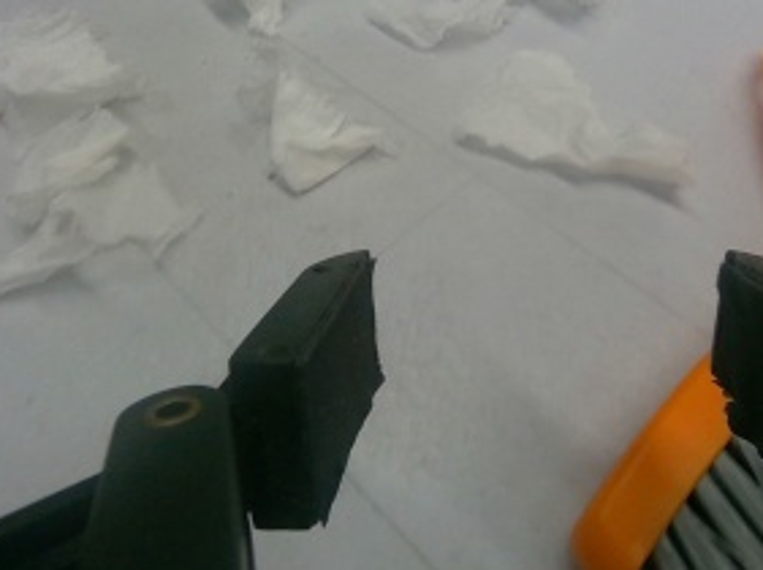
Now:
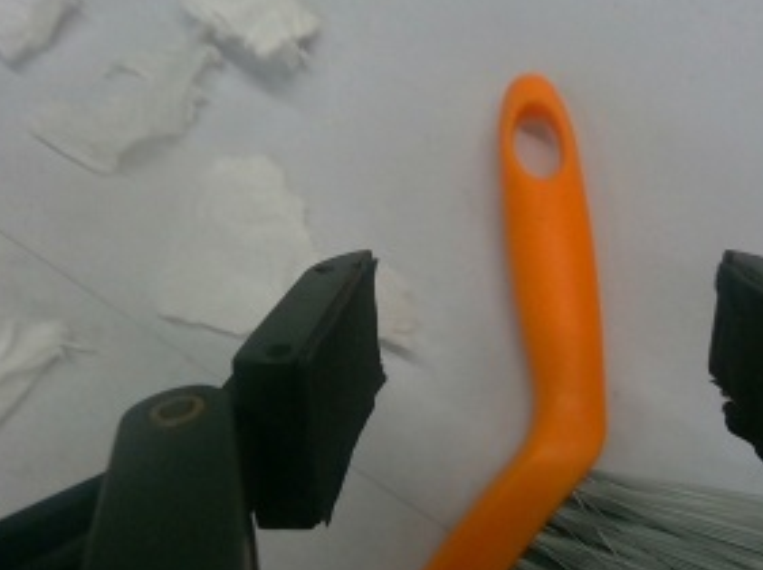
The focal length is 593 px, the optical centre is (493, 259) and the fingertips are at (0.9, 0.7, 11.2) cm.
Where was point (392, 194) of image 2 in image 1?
[665, 95]
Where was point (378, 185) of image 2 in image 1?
[653, 89]
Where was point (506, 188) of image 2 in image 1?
out of view
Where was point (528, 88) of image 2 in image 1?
out of view
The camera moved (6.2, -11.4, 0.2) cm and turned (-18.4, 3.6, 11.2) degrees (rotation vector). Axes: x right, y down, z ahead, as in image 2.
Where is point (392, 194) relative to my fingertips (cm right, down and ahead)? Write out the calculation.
Same point in image 1: (665, 95)
Lens distortion: small
With the camera's turn undone = (665, 95) rotated by (18.4, -3.6, -11.2) degrees = (590, -167)
Disparity in y = -167 − 194 = -361 px
Pixels from centre = -167 − 259 = -426 px
Depth = (focal length × move down − pixels from centre × move ahead) ÷ disparity = (593 × (-11.4) − (-426) × 0.2) ÷ (-361) = (-6760.2 − (-85.2)) ÷ (-361) = -6675 ÷ (-361) = 18.5 cm
Right of the camera = (x − centre x) × depth ÷ focal length = (392 − 493) × 18.5 ÷ 593 = -3.2 cm
Down from the camera = (y − centre y) × depth ÷ focal length = (194 − 259) × 18.5 ÷ 593 = -2.0 cm
From the fingertips = (right, down, depth) − fingertips = (-3.2, -2.0, 18.5) − (0.9, 0.7, 11.2) = (-4.1, -2.7, 7.3) cm
Between the fingers? no
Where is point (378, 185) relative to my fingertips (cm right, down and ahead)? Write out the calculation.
Same point in image 1: (653, 89)
Lens distortion: small
With the camera's turn undone = (653, 89) rotated by (18.4, -3.6, -11.2) degrees = (575, -172)
Disparity in y = -172 − 185 = -357 px
Pixels from centre = -172 − 259 = -431 px
Depth = (focal length × move down − pixels from centre × move ahead) ÷ disparity = (593 × (-11.4) − (-431) × 0.2) ÷ (-357) = (-6760.2 − (-86.2)) ÷ (-357) = -6674 ÷ (-357) = 18.7 cm
Right of the camera = (x − centre x) × depth ÷ focal length = (378 − 493) × 18.7 ÷ 593 = -3.6 cm
Down from the camera = (y − centre y) × depth ÷ focal length = (185 − 259) × 18.7 ÷ 593 = -2.3 cm
From the fingertips = (right, down, depth) − fingertips = (-3.6, -2.3, 18.7) − (0.9, 0.7, 11.2) = (-4.5, -3.0, 7.5) cm
Between the fingers? no
